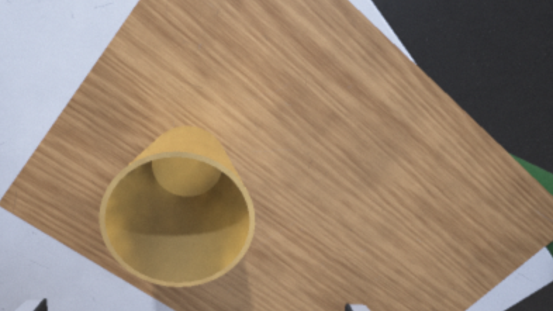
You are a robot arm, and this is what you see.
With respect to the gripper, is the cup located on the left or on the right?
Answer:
left
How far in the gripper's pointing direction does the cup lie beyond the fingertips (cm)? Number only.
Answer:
13.8
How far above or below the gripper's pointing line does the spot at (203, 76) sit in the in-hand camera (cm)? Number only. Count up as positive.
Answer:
7.6
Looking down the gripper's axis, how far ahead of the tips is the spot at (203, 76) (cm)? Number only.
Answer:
14.9
